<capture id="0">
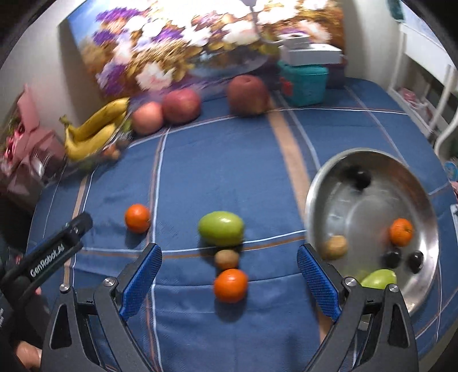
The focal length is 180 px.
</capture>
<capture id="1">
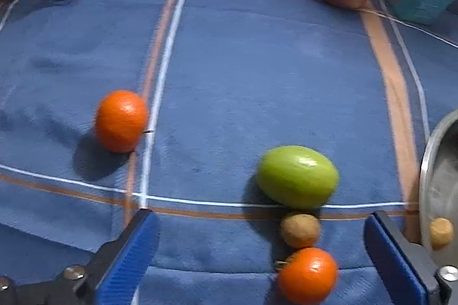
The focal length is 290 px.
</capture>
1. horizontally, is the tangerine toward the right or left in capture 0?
Left
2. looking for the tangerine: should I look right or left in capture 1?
Right
